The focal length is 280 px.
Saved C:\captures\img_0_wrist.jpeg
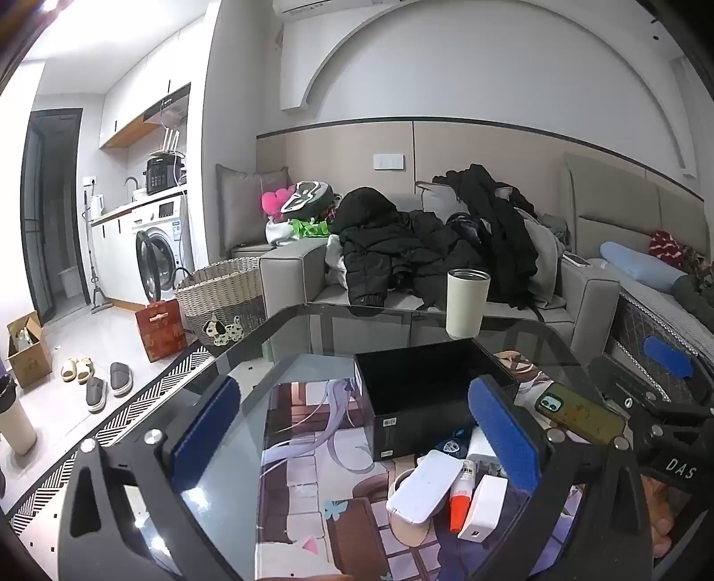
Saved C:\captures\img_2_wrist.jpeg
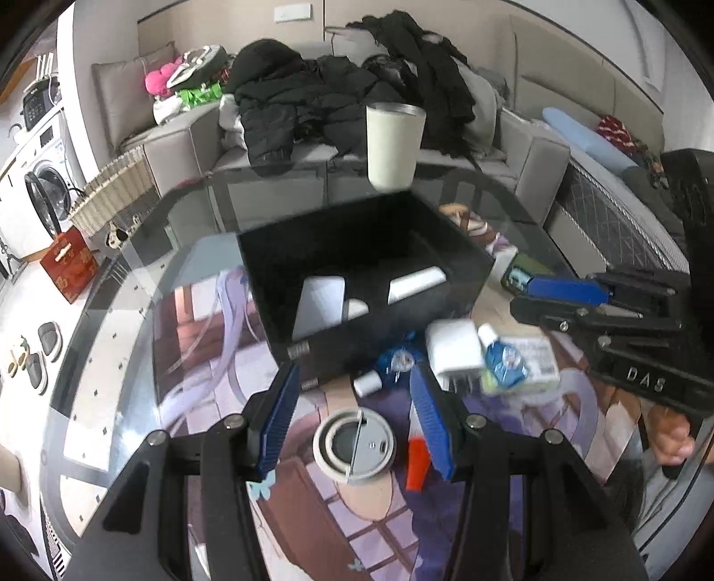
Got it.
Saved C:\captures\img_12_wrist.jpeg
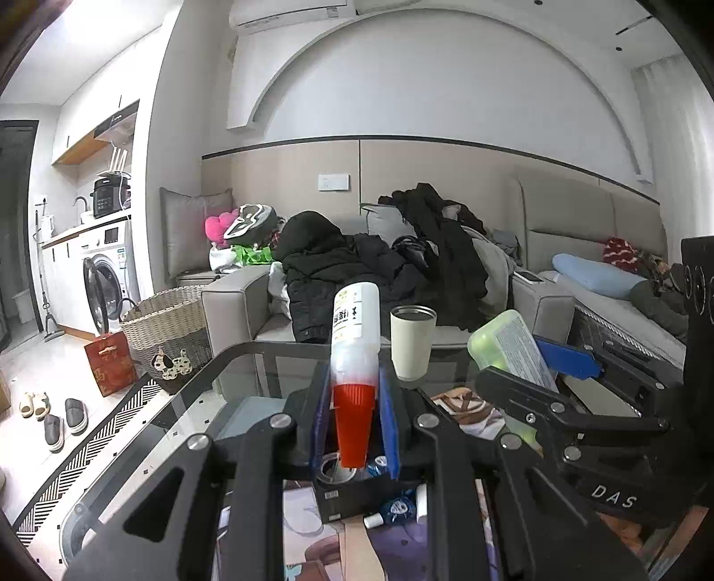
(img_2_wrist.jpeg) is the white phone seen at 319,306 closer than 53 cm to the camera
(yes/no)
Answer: yes
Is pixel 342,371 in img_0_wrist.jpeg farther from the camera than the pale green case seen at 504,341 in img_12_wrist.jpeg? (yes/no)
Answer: yes
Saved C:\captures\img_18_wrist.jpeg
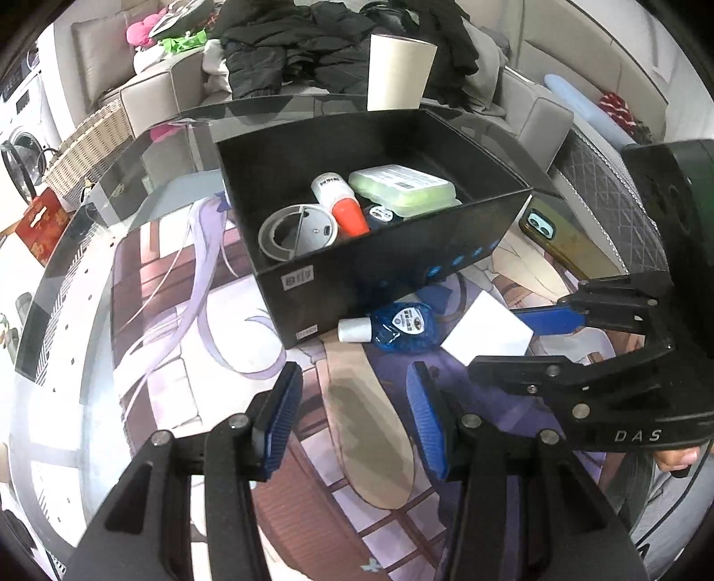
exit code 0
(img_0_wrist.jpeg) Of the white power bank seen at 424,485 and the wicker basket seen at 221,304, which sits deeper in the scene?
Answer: wicker basket
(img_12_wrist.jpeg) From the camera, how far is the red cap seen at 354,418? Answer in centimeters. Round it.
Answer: 11
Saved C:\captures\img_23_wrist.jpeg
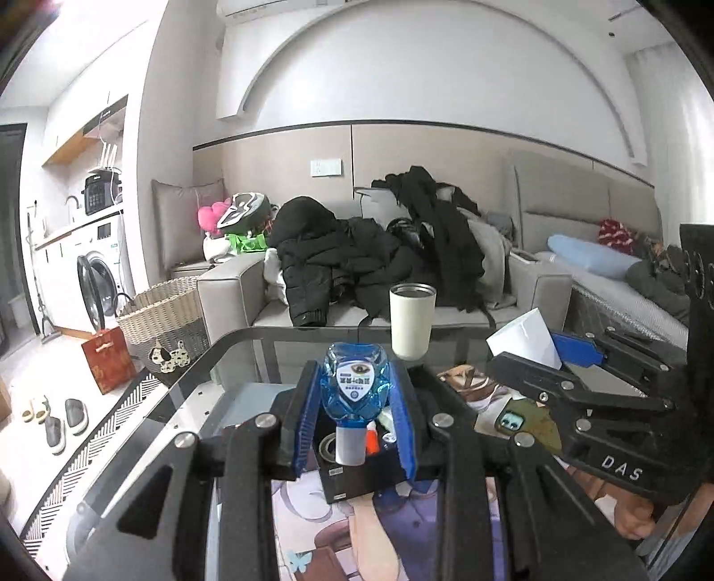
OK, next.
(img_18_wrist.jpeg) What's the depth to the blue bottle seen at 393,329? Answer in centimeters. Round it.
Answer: 16
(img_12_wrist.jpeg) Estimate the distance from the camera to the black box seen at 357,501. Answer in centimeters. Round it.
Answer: 22
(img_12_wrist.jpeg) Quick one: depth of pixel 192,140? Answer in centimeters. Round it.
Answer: 127
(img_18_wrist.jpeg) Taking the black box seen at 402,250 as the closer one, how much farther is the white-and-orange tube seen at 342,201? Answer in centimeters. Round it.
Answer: 5
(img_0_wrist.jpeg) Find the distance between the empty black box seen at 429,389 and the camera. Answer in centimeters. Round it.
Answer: 37
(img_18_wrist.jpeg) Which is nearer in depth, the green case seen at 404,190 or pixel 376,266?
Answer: pixel 376,266
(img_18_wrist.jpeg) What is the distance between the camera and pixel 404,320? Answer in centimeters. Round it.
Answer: 16
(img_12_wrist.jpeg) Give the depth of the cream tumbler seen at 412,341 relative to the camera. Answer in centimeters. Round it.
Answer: 47
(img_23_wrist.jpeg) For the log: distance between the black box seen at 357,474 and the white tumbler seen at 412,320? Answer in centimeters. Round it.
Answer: 30
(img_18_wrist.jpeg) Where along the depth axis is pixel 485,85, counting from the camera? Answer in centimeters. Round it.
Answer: 60
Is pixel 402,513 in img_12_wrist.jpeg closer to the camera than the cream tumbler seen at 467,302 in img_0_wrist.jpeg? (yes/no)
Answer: yes
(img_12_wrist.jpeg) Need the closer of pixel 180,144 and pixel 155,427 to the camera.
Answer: pixel 155,427
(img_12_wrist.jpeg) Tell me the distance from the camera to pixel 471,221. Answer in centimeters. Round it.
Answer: 133
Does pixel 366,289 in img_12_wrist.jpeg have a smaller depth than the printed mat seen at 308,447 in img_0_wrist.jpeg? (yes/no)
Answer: yes
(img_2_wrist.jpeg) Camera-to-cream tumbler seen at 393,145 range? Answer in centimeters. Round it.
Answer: 33
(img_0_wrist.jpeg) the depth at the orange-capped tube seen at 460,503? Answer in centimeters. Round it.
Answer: 18
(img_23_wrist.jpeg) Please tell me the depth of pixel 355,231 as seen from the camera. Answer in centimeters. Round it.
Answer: 114
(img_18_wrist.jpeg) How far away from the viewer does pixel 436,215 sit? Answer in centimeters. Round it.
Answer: 12
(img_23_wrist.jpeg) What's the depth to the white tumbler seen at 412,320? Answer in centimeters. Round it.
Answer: 47
